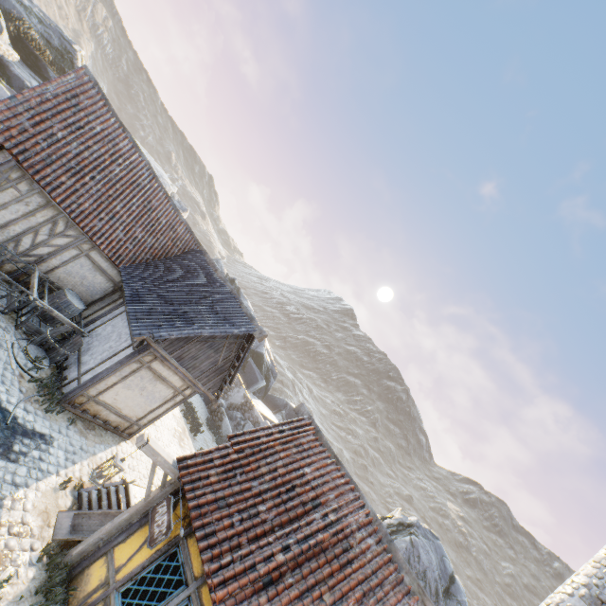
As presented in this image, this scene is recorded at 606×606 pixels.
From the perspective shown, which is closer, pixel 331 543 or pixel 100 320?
pixel 331 543

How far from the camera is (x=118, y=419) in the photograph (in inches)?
404

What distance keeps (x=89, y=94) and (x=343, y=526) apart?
1511 centimetres

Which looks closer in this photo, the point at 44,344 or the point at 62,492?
the point at 62,492

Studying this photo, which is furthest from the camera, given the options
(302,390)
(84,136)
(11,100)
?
(302,390)

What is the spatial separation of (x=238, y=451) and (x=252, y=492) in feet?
3.19

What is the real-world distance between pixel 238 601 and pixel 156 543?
1715 mm

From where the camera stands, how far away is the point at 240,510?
6.20 m

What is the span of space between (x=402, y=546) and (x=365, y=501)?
6.89 meters

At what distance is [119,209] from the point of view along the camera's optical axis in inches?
453

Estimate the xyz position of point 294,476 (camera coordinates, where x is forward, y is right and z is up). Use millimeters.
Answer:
(7188, -191, -4122)

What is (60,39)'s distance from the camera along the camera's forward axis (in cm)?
2289

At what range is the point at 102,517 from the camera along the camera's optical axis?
286 inches

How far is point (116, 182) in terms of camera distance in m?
11.4

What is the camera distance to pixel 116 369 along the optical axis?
9164 mm

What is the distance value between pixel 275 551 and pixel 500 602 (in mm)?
86905

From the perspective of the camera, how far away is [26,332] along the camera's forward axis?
30.5 ft

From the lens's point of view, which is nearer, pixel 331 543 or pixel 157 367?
pixel 331 543

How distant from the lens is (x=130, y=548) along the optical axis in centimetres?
607

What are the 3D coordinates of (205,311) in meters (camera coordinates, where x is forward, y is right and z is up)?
(10.76, -3.45, -0.29)

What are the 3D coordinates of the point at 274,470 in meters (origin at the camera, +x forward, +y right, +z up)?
(7.18, -0.68, -3.96)

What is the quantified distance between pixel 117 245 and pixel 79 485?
7.81 meters

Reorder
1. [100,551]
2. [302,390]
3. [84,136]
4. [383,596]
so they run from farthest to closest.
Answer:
[302,390]
[84,136]
[100,551]
[383,596]
